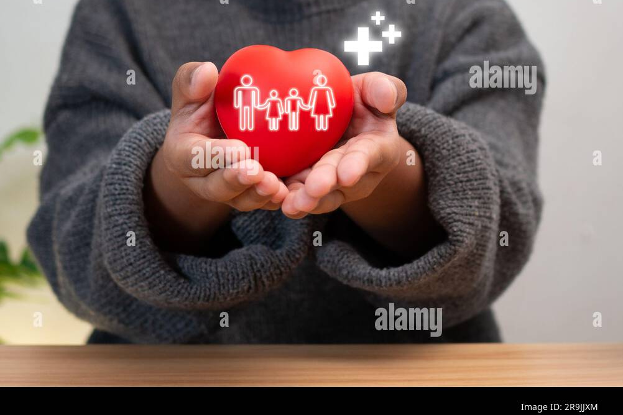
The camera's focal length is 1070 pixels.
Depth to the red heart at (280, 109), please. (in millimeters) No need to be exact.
694
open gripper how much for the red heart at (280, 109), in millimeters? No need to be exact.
87
